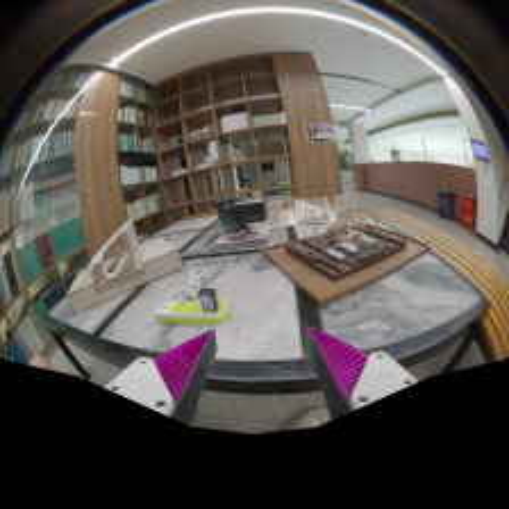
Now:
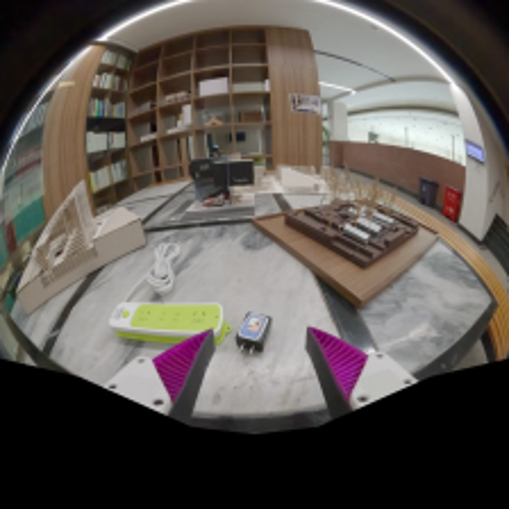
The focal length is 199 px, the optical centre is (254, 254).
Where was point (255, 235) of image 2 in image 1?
[262, 260]
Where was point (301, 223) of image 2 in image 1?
[295, 251]
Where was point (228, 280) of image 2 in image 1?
[236, 290]
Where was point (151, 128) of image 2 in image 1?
[181, 163]
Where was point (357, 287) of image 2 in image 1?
[322, 293]
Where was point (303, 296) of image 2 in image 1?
[282, 299]
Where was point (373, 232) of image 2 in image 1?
[350, 253]
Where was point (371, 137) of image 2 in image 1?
[394, 155]
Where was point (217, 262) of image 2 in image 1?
[231, 279]
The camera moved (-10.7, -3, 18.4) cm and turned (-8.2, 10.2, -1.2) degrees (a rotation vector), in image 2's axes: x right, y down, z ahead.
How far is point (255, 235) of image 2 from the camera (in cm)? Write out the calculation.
In image 1: (262, 260)
Lens distortion: small
With the camera's turn undone = (262, 260) rotated by (8.2, -10.2, 1.2) degrees = (226, 231)
Shift in x = 226 - 255 = -29 px
Pixels from centre = 226 - 254 = -28 px
Depth = (focal length * move right - pixels from centre * move ahead) / shift = (199 * (-10.7) - (-28) * 18.4) / (-29) = (-2129.3 - (-515.2)) / (-29) = -1614.1 / (-29) = 55.7 cm
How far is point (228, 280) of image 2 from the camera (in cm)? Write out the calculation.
In image 1: (236, 290)
Lens distortion: small
With the camera's turn undone = (236, 290) rotated by (8.2, -10.2, 1.2) degrees = (199, 261)
Shift in x = 199 - 228 = -29 px
Pixels from centre = 199 - 254 = -55 px
Depth = (focal length * move right - pixels from centre * move ahead) / shift = (199 * (-10.7) - (-55) * 18.4) / (-29) = (-2129.3 - (-1012)) / (-29) = -1117.3 / (-29) = 38.5 cm
